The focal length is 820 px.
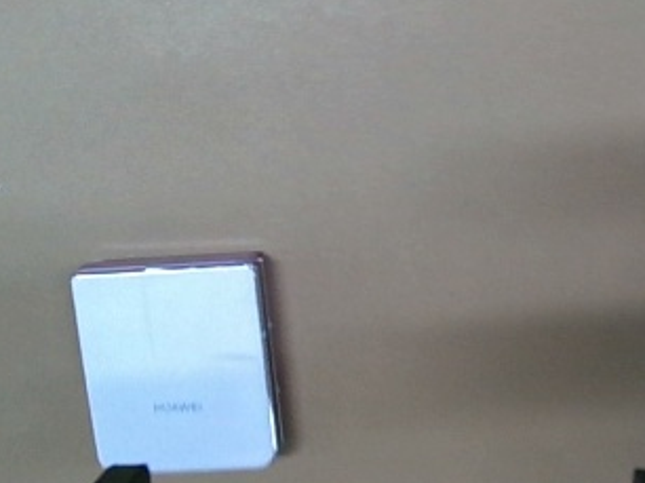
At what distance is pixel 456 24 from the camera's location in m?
0.29

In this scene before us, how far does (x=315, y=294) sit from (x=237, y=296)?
1.20 inches

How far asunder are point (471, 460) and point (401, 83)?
0.15m

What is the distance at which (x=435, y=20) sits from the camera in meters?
0.29

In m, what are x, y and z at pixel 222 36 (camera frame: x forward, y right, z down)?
(0.315, -0.037, -0.078)

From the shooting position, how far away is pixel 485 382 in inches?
12.72

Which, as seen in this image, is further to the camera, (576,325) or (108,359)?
(108,359)

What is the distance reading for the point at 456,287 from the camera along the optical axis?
31.7 centimetres

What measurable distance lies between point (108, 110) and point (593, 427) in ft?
0.75

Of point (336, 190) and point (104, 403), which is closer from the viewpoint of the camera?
point (336, 190)

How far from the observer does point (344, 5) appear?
0.988 feet

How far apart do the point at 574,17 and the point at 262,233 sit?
0.478 ft

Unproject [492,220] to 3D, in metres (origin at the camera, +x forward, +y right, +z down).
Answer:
(0.307, 0.065, -0.008)

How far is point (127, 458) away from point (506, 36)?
0.734 feet

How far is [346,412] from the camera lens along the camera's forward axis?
0.34m

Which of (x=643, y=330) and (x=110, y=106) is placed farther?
(x=110, y=106)

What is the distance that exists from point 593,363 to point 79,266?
0.689ft

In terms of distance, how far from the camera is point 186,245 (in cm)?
33.9

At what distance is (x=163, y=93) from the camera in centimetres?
32.6

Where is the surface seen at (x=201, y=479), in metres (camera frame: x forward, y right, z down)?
(0.363, -0.050, 0.100)

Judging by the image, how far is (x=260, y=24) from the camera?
0.31 meters
